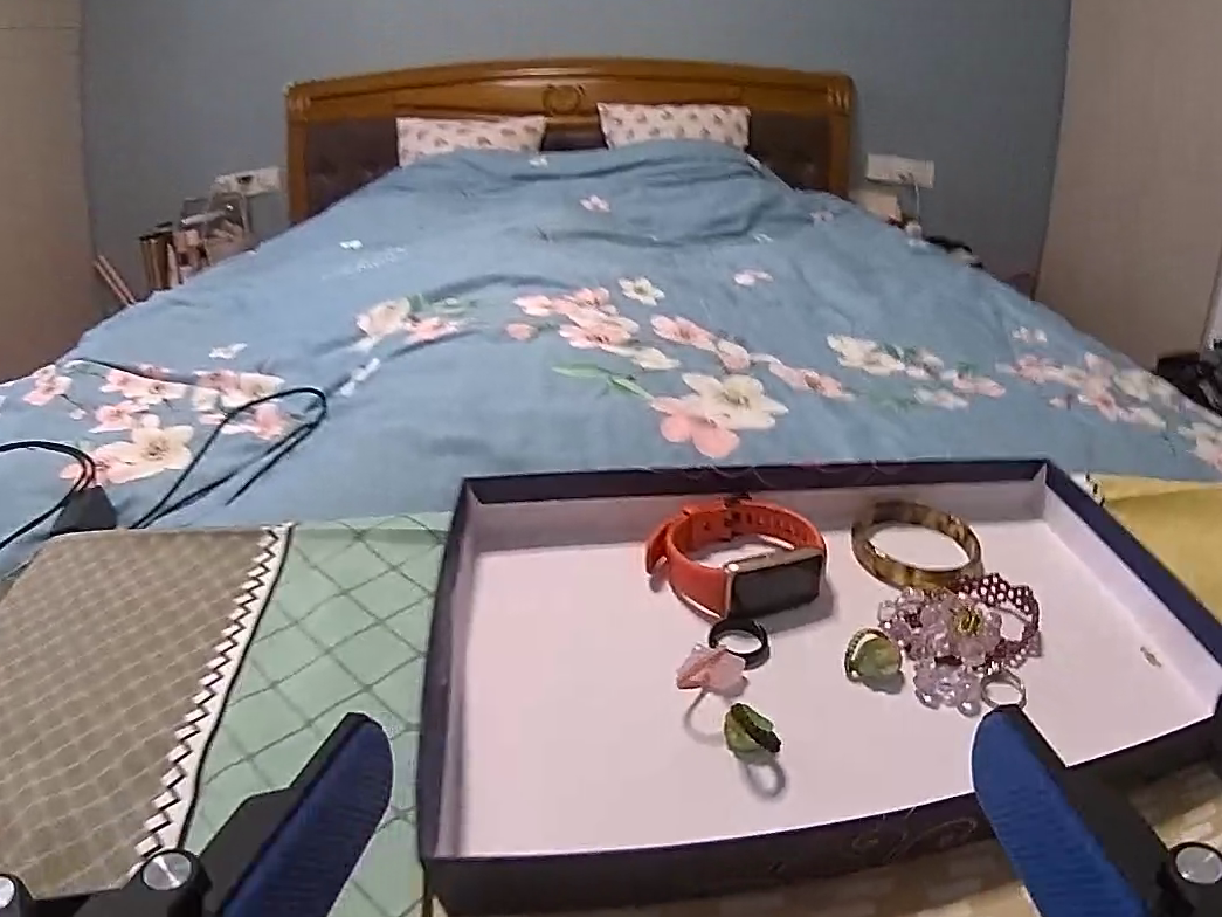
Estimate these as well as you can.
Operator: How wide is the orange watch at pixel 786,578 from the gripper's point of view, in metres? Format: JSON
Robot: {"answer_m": 0.073}
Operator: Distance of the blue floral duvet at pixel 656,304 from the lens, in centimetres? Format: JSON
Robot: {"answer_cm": 89.8}
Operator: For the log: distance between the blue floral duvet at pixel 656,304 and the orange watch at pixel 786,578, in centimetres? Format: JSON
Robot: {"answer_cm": 68.9}
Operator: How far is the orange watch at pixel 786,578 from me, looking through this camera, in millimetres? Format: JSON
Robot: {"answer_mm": 278}
